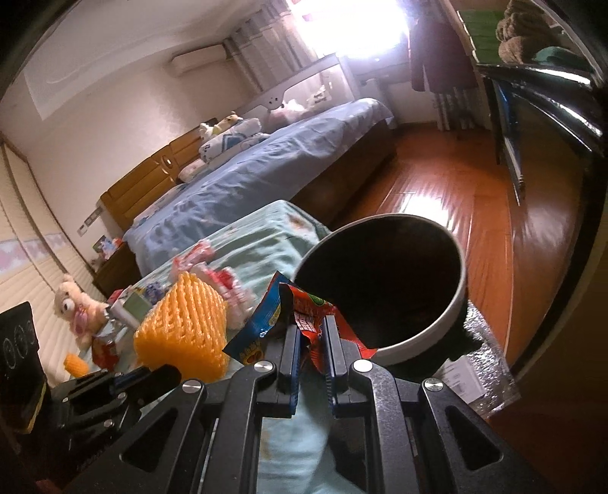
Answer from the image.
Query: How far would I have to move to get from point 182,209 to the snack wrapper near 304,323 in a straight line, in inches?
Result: 28.3 in
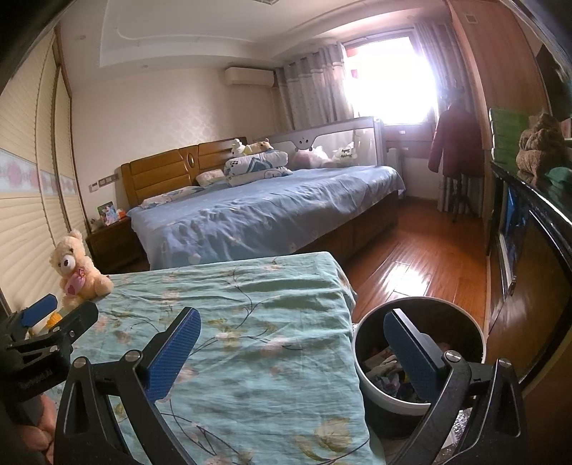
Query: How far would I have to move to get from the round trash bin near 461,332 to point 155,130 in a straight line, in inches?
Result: 113.4 in
